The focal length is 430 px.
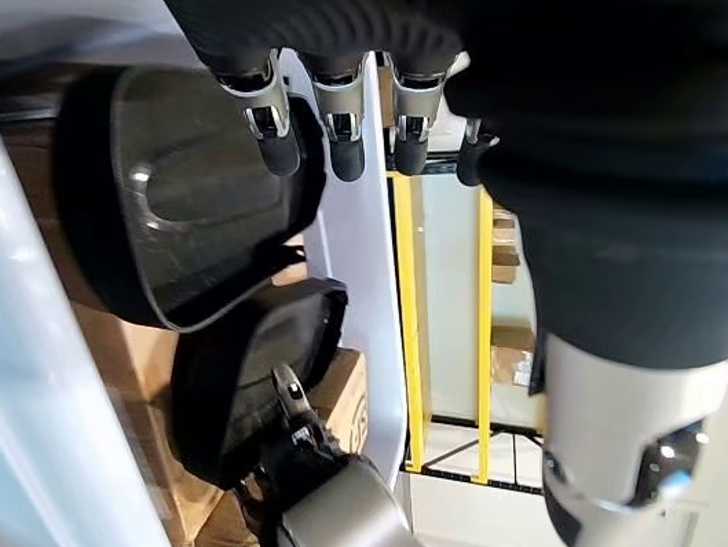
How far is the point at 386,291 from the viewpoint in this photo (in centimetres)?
49.4

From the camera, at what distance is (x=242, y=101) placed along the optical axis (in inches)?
5.45

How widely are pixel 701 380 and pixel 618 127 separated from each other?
39 millimetres

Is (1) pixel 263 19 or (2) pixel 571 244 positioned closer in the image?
(2) pixel 571 244

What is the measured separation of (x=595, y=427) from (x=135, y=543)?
215 millimetres

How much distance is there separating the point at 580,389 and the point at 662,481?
0.021m

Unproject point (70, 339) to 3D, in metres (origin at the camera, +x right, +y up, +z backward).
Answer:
(-0.106, -0.024, -0.158)

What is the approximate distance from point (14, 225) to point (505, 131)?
149 mm

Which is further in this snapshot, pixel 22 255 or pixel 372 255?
pixel 372 255

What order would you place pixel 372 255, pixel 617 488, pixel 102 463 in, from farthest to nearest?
pixel 372 255
pixel 102 463
pixel 617 488

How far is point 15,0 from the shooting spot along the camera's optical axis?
0.667 feet

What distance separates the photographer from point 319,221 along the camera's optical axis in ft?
1.584

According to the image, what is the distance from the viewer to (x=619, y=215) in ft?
0.168

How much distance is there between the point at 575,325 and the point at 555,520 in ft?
0.166

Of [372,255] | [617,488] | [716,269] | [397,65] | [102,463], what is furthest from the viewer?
[372,255]

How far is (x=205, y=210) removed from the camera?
33.9 cm

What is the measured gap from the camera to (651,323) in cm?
5.7

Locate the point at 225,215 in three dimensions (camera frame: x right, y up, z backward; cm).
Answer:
(-11.4, 4.7, -35.5)

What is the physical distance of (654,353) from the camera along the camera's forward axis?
0.196ft

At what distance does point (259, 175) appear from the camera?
1.241ft

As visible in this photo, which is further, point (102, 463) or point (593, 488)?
point (102, 463)

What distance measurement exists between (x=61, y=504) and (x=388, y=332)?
377 millimetres

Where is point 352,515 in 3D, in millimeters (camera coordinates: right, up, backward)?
(-6, -138, -244)
